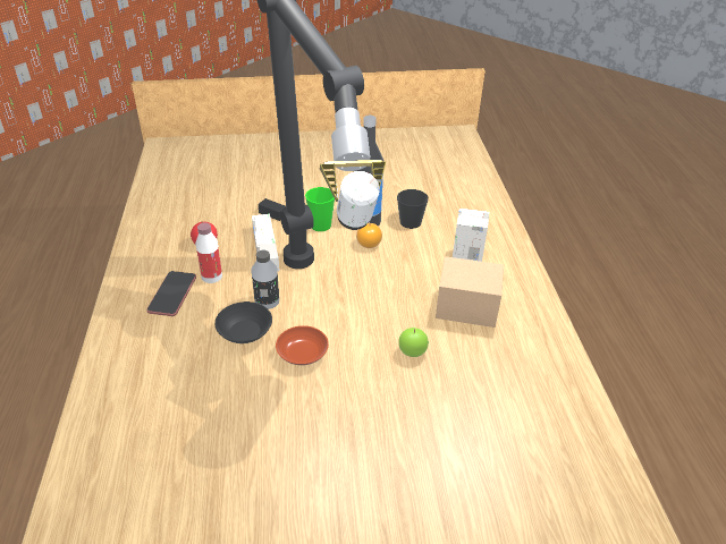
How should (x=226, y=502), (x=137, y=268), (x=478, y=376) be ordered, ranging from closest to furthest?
1. (x=226, y=502)
2. (x=478, y=376)
3. (x=137, y=268)

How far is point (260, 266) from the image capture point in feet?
4.774

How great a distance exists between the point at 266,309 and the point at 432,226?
547mm

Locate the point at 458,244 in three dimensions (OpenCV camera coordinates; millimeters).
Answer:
(227, -66, 1611)

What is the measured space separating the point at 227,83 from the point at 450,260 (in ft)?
3.226

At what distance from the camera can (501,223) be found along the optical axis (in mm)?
1798

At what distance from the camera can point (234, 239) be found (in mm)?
1721

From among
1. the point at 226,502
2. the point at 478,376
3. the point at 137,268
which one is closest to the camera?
the point at 226,502

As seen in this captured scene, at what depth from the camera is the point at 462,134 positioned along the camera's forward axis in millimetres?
2180

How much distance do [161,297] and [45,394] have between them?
948 millimetres

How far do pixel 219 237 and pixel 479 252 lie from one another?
661 millimetres

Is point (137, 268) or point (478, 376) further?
point (137, 268)

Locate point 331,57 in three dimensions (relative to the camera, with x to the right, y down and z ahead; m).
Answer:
(-0.060, -0.414, 1.288)

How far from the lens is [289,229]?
5.086ft

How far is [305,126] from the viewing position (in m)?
2.170

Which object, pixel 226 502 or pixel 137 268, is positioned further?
pixel 137 268

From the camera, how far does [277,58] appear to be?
1346 mm

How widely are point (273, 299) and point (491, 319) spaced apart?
0.484 meters

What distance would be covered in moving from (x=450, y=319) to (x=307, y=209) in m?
0.416

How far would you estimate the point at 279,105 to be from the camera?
1404mm

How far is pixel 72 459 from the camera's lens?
119.6 centimetres

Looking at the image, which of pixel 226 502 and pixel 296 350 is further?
pixel 296 350

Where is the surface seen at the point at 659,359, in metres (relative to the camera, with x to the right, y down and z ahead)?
(1.025, 0.304, 2.383)
